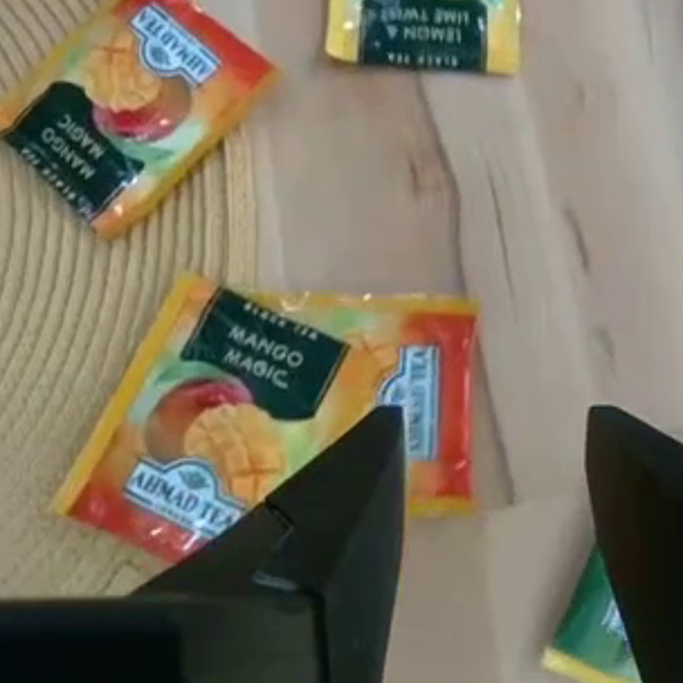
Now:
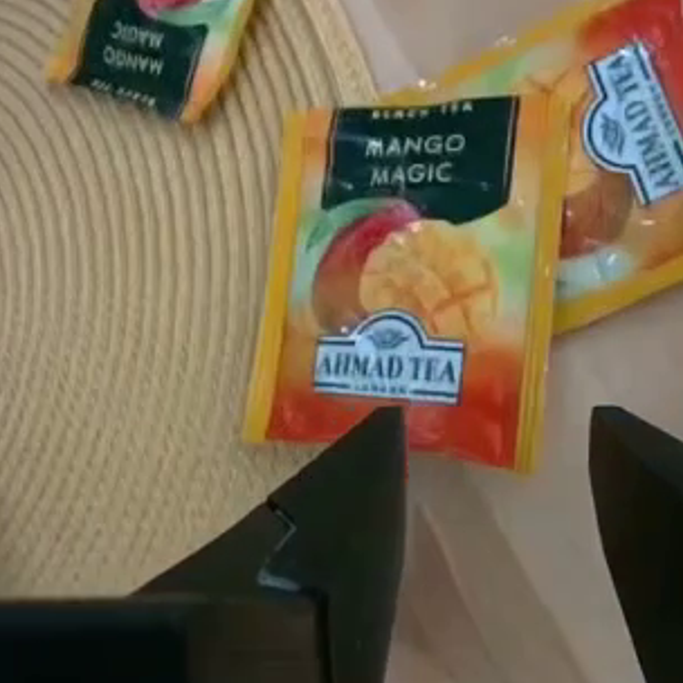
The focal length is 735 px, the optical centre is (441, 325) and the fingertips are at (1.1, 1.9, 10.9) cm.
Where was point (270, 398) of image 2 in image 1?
[83, 485]
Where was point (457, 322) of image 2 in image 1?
[247, 489]
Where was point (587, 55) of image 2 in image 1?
[403, 339]
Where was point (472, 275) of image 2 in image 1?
[271, 460]
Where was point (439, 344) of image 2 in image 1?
[228, 500]
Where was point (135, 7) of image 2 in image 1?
[89, 114]
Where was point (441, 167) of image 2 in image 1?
[278, 372]
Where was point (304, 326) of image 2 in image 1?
[132, 441]
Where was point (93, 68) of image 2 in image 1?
[28, 138]
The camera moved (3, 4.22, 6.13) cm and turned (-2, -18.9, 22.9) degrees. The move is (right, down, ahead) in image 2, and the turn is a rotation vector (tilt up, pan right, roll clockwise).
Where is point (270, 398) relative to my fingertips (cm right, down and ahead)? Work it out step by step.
Same point in image 1: (83, 485)
Lens distortion: small
With the camera's turn undone = (83, 485) rotated by (2, 18.9, -22.9) degrees = (421, 517)
Shift in x = 421 − 270 = 151 px
Pixels from centre = 421 − 441 = -20 px
Depth = (focal length × move right − pixels from centre × move ahead) ÷ shift = (735 × 3 − (-20) × 6.13) ÷ 151 = (2205 − (-122.6)) ÷ 151 = 2327.6 ÷ 151 = 15.4 cm
Right of the camera = (x − centre x) × depth ÷ focal length = (270 − 441) × 15.4 ÷ 735 = -3.6 cm
Down from the camera = (y − centre y) × depth ÷ focal length = (398 − 325) × 15.4 ÷ 735 = 1.5 cm
Offset = (right, down, depth) − fingertips = (-3.6, 1.5, 15.4) − (1.1, 1.9, 10.9) = (-4.7, -0.4, 4.5) cm
If I closed now, would that point be between the fingertips? no
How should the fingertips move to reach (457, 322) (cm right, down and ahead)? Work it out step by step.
Same point in image 1: (247, 489)
Lens distortion: small
With the camera's turn undone = (247, 489) rotated by (2, 18.9, -22.9) degrees = (560, 474)
Shift in y = 474 − 322 = 152 px
Pixels from centre = 474 − 325 = 149 px
Depth = (focal length × move down − pixels from centre × move ahead) ÷ shift = (735 × 4.22 − 149 × 6.13) ÷ 152 = (3101.7 − 913.37) ÷ 152 = 2188.33 ÷ 152 = 14.4 cm
Right of the camera = (x − centre x) × depth ÷ focal length = (457 − 441) × 14.4 ÷ 735 = 0.3 cm
Down from the camera = (y − centre y) × depth ÷ focal length = (322 − 325) × 14.4 ÷ 735 = -0.1 cm
Offset = (right, down, depth) − fingertips = (0.3, -0.1, 14.4) − (1.1, 1.9, 10.9) = (-0.8, -2.0, 3.5) cm
If I closed now, would that point be between the fingertips? no
